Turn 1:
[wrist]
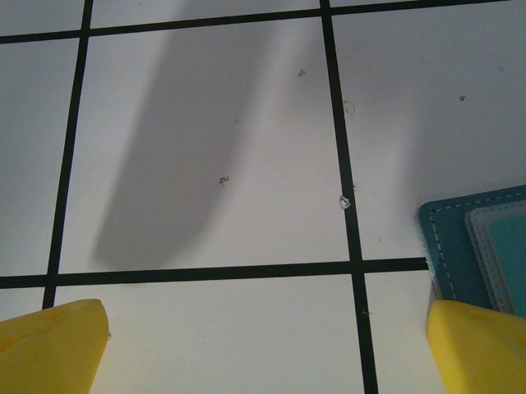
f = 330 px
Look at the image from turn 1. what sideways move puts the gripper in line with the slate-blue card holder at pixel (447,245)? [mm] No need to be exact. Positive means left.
-56
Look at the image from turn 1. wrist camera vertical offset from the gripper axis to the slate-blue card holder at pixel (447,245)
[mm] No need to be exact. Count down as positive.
-15
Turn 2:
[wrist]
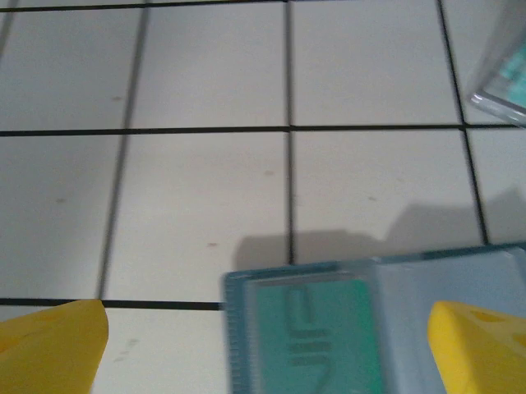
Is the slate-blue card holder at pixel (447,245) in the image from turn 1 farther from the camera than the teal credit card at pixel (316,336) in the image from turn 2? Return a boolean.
False
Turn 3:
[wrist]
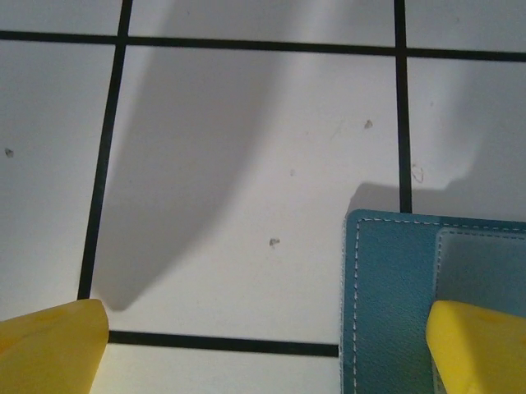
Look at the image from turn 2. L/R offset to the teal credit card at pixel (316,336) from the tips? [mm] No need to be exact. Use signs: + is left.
-25
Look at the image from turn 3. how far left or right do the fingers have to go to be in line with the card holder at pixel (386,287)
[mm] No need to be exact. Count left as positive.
-36
